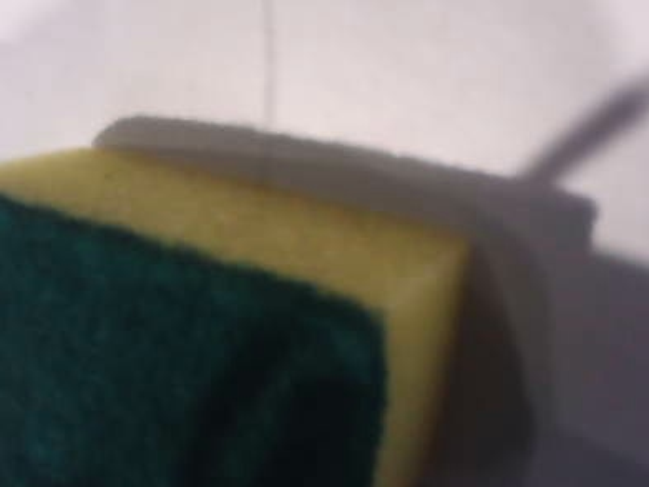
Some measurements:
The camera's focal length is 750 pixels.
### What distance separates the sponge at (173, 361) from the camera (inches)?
3.2 inches

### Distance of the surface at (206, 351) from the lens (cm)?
7.9 centimeters

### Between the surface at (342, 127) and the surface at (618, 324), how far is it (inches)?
1.6 inches

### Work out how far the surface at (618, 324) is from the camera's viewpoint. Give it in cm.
8.7 centimeters

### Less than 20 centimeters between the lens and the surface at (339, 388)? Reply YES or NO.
YES

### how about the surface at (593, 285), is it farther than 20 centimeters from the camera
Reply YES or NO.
NO

